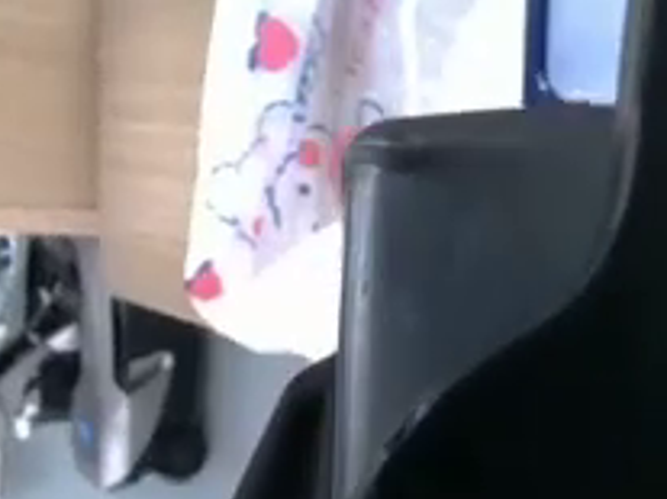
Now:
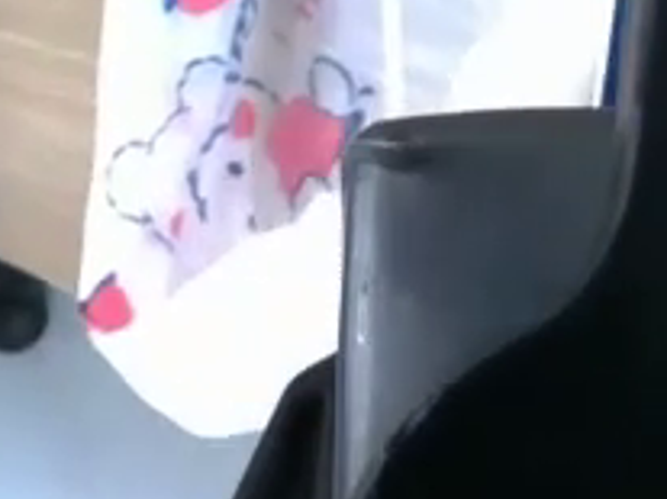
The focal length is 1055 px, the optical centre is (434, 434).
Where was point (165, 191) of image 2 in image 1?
[250, 201]
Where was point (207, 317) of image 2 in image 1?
[277, 286]
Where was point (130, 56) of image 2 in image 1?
[223, 102]
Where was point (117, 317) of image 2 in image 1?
[213, 290]
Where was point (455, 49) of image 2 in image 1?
[453, 80]
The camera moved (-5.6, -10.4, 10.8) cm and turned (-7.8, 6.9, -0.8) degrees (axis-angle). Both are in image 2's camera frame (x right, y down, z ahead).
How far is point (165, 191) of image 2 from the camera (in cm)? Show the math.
In image 1: (250, 201)
Lens distortion: small
Without the rotation = (250, 201) rotated by (7.8, -6.9, 0.8) degrees = (109, 31)
Parallax in y = 31 - 191 = -160 px
Pixels from centre = 31 - 434 = -403 px
Depth = (focal length × move down - pixels from centre × move ahead) / parallax = (1055 × (-10.4) - (-403) × 10.8) / (-160) = (-10972 - (-4352.4)) / (-160) = -6619.6 / (-160) = 41.4 cm
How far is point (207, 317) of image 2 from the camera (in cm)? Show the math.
In image 1: (277, 286)
Lens distortion: small
Without the rotation = (277, 286) rotated by (7.8, -6.9, 0.8) degrees = (140, 126)
Parallax in y = 126 - 317 = -191 px
Pixels from centre = 126 - 434 = -308 px
Depth = (focal length × move down - pixels from centre × move ahead) / parallax = (1055 × (-10.4) - (-308) × 10.8) / (-191) = (-10972 - (-3326.4)) / (-191) = -7645.6 / (-191) = 40.0 cm
